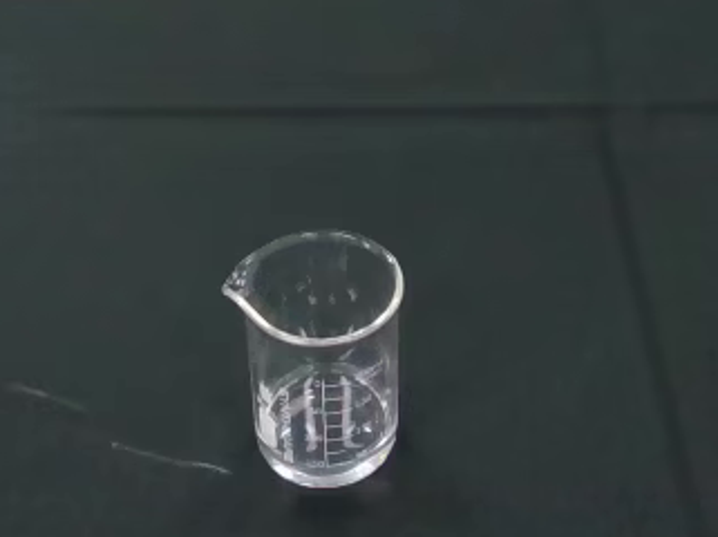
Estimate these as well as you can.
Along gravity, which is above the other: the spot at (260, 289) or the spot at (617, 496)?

spot at (260, 289)

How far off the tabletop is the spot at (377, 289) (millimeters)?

83

